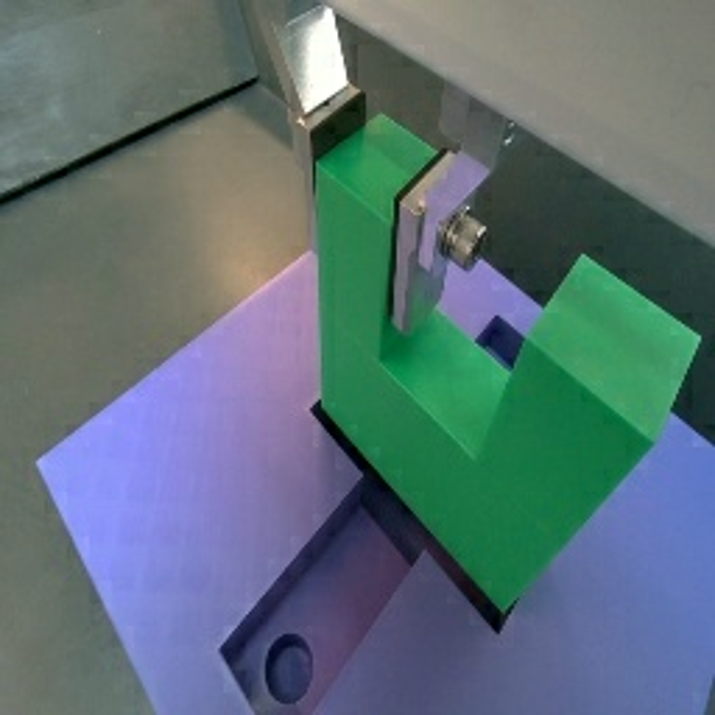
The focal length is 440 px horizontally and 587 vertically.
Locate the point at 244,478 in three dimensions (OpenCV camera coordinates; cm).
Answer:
(-4.4, 3.9, 18.4)

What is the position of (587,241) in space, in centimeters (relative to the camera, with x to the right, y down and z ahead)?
(16.3, -5.9, 29.5)

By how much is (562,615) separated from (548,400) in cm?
9.9

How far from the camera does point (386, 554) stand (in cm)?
19.4

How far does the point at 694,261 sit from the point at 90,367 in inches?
14.40

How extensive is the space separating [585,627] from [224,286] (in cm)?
25.8

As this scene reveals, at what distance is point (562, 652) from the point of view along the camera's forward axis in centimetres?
16.0

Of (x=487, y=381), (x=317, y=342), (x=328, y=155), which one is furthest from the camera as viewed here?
(x=317, y=342)

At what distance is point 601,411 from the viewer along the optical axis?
93 mm

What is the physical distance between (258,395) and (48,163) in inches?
11.04

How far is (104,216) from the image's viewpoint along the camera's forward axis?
338 mm

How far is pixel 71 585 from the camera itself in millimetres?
208

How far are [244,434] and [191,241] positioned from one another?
0.181m

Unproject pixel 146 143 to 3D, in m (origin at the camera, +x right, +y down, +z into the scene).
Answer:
(-0.182, -0.144, 0.388)

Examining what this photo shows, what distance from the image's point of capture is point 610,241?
0.935 feet

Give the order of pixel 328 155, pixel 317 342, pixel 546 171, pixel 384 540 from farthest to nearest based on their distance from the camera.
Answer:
pixel 546 171, pixel 317 342, pixel 384 540, pixel 328 155

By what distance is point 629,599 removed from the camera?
0.171m

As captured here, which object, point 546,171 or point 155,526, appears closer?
point 155,526

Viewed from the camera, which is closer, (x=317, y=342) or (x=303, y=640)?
(x=303, y=640)

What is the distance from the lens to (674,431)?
21.2cm

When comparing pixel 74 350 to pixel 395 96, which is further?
pixel 395 96

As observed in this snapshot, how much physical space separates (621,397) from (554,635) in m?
0.102

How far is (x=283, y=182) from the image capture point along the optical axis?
373 mm
